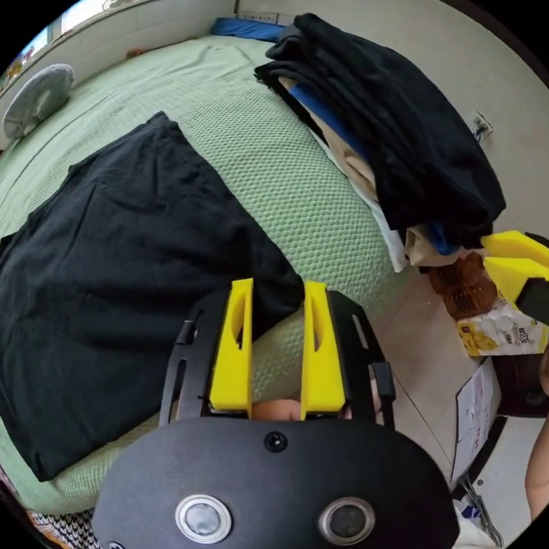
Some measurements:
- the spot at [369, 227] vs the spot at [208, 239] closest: spot at [208, 239]
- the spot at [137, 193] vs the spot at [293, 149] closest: spot at [137, 193]
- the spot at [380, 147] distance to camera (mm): 139
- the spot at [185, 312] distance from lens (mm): 162
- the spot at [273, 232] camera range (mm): 185
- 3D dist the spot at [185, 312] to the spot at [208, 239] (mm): 69
